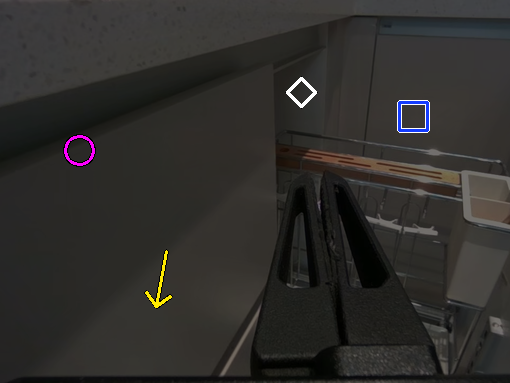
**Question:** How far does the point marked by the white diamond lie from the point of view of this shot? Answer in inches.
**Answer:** 28.3

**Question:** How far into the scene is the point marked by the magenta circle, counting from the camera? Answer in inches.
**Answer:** 8.4

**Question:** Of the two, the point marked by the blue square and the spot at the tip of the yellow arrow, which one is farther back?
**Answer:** point marked by the blue square

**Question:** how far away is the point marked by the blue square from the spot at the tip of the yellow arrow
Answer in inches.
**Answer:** 24.8

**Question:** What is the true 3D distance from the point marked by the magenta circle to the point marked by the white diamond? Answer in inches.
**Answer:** 22.5

